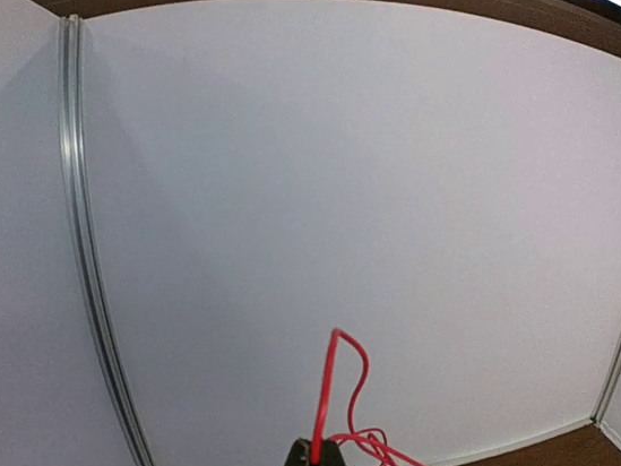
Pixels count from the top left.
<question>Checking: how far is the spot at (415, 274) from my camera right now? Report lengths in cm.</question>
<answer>64.4 cm</answer>
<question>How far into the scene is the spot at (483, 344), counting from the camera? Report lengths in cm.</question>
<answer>69.7 cm</answer>
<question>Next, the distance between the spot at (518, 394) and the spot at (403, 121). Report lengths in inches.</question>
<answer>26.1 in</answer>
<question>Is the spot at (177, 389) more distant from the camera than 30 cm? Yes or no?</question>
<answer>yes</answer>
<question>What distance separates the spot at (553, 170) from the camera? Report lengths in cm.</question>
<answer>63.0 cm</answer>
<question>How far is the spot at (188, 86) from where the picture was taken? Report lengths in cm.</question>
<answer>53.0 cm</answer>
